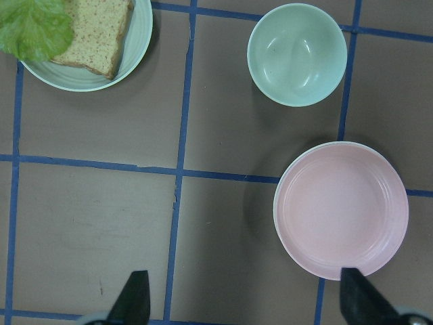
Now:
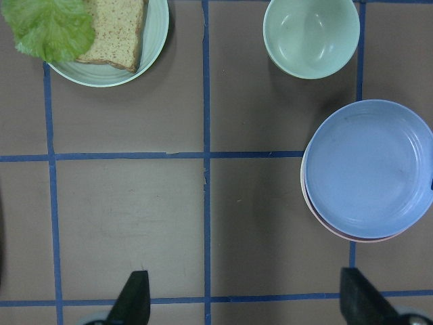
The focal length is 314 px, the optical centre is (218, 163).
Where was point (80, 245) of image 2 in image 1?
[36, 253]
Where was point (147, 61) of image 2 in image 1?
[125, 69]
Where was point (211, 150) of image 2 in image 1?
[184, 167]
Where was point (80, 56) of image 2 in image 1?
[56, 57]
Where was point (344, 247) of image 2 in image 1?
[312, 283]
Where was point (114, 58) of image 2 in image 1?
[90, 63]
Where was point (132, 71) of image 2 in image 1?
[109, 78]
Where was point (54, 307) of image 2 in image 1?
[3, 317]
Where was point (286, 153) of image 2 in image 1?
[261, 178]
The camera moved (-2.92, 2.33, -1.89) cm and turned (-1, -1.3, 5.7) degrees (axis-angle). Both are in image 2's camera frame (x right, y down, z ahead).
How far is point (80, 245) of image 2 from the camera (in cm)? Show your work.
Same point in image 1: (36, 253)
Lens distortion: small
With the camera's turn undone = (36, 253) rotated by (1, 1.3, -5.7) degrees = (56, 263)
Shift in x = 56 - 80 = -24 px
Pixels from centre = 56 - 218 = -162 px
Depth = (focal length · move right - pixels from centre · move ahead) / shift = (314 · (-2.92) - (-162) · (-1.89)) / (-24) = (-916.88 - 306.18) / (-24) = -1223.06 / (-24) = 51.0 cm
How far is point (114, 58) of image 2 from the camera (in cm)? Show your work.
Same point in image 1: (90, 63)
Lens distortion: small
With the camera's turn undone = (90, 63) rotated by (1, 1.3, -5.7) degrees = (88, 71)
Shift in x = 88 - 114 = -26 px
Pixels from centre = 88 - 218 = -130 px
Depth = (focal length · move right - pixels from centre · move ahead) / shift = (314 · (-2.92) - (-130) · (-1.89)) / (-26) = (-916.88 - 245.7) / (-26) = -1162.58 / (-26) = 44.7 cm
